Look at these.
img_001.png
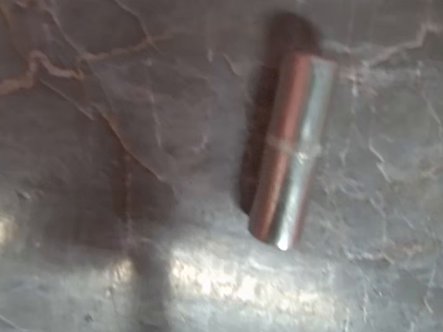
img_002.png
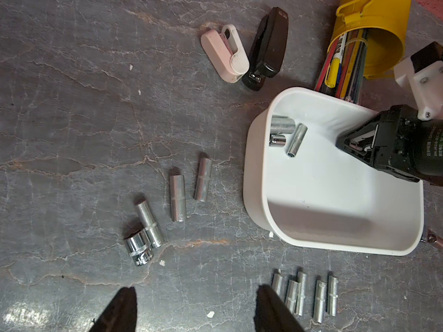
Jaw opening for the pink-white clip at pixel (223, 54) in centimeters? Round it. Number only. 4
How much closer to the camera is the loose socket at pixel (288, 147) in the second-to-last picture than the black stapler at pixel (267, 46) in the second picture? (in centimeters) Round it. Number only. 19
